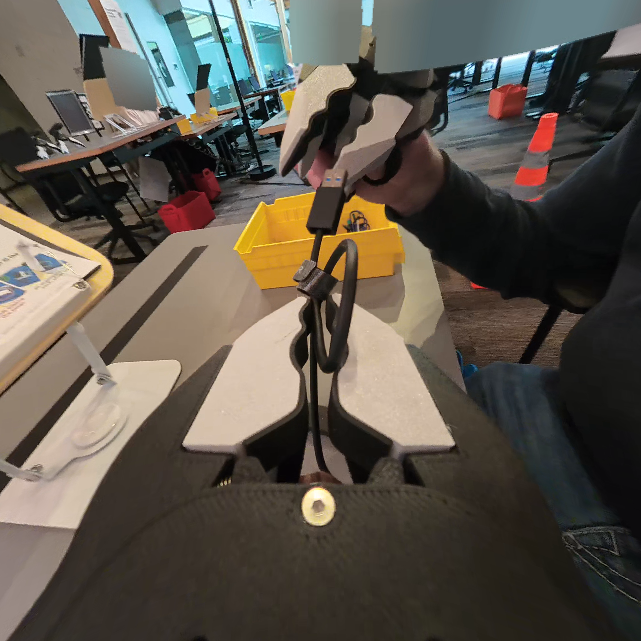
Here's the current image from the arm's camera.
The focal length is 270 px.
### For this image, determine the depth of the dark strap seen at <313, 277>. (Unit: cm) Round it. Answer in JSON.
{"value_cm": 13}

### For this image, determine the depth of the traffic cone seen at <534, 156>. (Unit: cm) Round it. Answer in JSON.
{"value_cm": 104}

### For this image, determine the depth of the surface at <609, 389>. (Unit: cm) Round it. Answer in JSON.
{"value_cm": 22}

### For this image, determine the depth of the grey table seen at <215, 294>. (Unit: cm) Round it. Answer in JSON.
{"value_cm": 57}

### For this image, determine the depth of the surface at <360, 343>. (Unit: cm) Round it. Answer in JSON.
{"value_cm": 9}

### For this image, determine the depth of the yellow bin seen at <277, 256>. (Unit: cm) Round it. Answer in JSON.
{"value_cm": 48}

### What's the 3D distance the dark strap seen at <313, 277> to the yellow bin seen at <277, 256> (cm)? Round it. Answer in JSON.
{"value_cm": 37}

